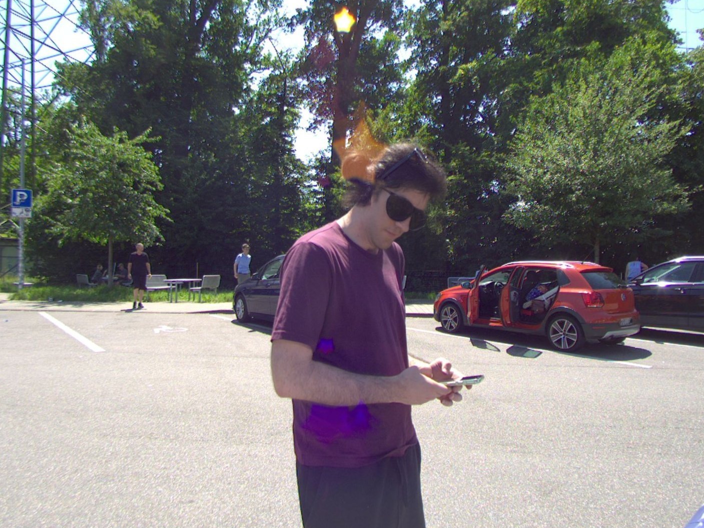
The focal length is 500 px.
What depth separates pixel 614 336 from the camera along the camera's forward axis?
830cm

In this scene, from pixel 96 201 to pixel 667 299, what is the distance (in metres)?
17.2

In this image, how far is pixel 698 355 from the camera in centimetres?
817

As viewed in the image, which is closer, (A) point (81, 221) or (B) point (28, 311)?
(B) point (28, 311)

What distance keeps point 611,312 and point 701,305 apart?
2.57m

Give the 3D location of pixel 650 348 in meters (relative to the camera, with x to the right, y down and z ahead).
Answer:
(5.04, 1.37, 8.80)

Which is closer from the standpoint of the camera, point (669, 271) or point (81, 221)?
point (669, 271)

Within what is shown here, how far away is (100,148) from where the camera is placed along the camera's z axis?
57.1 ft

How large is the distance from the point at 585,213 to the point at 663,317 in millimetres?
8679

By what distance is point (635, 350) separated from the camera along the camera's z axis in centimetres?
849

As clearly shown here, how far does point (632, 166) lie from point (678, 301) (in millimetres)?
7737

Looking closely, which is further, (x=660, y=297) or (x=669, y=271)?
(x=669, y=271)

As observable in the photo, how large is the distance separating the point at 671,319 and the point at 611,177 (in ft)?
26.8

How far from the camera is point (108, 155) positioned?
17.2 meters

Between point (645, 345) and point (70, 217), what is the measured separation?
17.2 meters

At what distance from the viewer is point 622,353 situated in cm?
822

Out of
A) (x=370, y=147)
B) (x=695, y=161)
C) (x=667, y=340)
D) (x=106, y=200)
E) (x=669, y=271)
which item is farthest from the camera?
(x=695, y=161)

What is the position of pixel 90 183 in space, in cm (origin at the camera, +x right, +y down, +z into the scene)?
(-914, -269, 1673)

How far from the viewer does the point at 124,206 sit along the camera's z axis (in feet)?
59.0

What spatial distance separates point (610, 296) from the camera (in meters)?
8.35

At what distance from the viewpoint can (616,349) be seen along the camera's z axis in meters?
8.64

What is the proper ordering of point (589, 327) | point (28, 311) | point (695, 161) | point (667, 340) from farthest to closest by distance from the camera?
point (695, 161) > point (28, 311) > point (667, 340) > point (589, 327)

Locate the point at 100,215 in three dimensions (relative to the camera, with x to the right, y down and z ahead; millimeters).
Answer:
(-8905, -1658, 17000)
